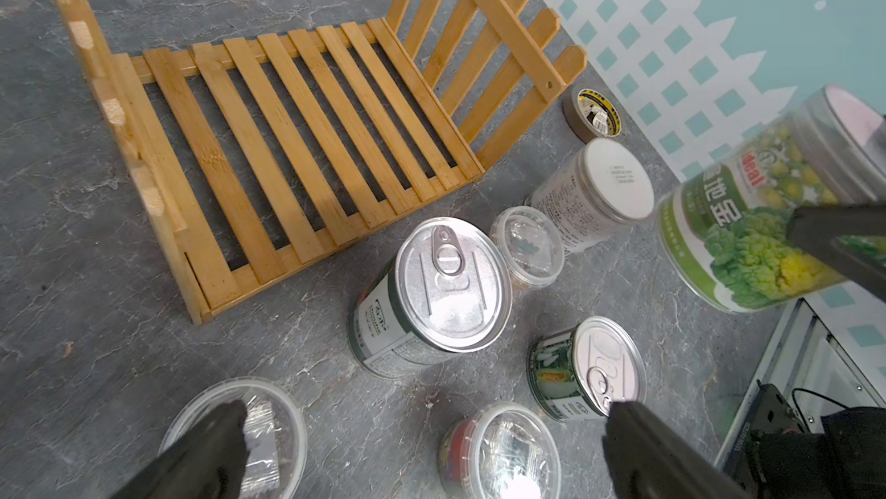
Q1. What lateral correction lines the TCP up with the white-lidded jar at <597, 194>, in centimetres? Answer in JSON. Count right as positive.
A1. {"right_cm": 15.7}

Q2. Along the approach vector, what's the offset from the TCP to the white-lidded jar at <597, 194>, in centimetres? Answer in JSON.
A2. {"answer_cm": 25.0}

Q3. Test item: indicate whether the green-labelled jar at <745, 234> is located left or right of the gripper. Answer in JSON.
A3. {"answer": "right"}

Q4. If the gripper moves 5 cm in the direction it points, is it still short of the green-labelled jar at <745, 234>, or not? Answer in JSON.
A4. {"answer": true}

